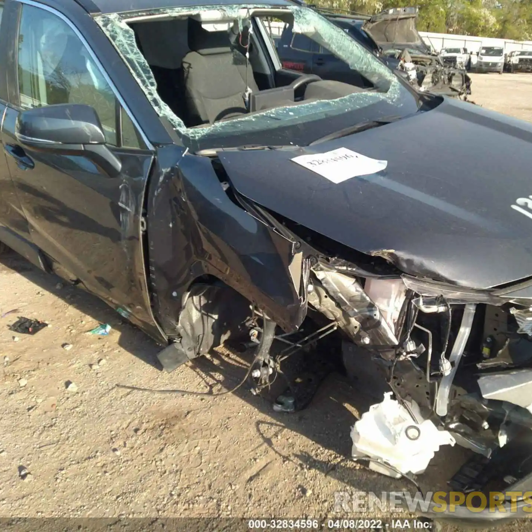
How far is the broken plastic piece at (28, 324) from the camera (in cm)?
330.7
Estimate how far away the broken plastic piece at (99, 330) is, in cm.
325.6
